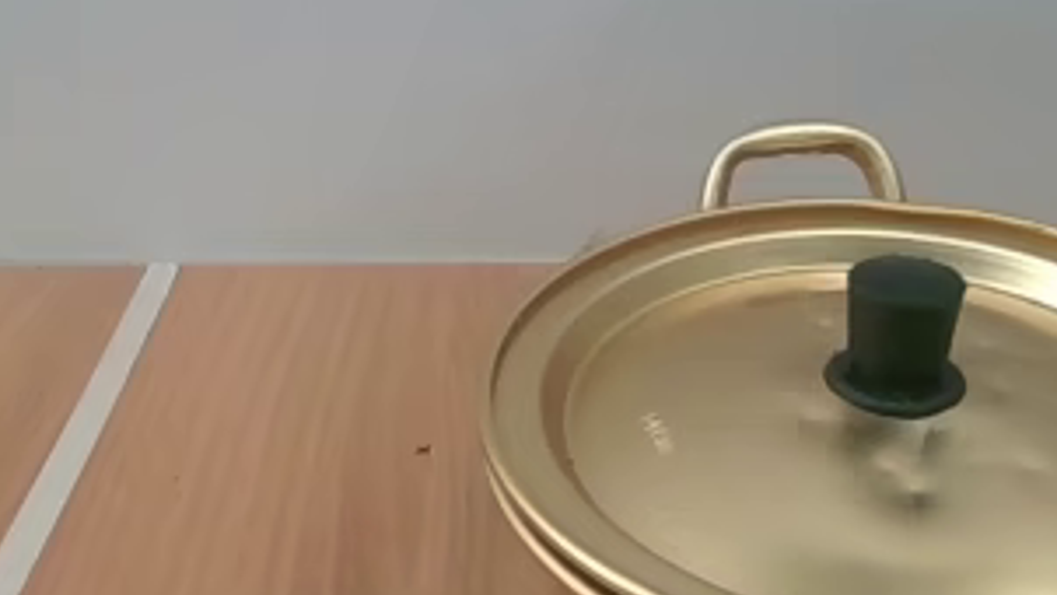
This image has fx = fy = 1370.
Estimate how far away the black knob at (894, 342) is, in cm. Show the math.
True span ≈ 3.3 cm
Endpoints: (894, 257), (894, 418)
Span in pixels = 418 − 257 = 161 px
Depth = focal length × true span / span in pixels = 1370 × 3.3 / 161 = 28.1 cm
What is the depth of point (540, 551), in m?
0.250
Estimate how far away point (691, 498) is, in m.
0.256
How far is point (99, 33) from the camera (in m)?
0.455
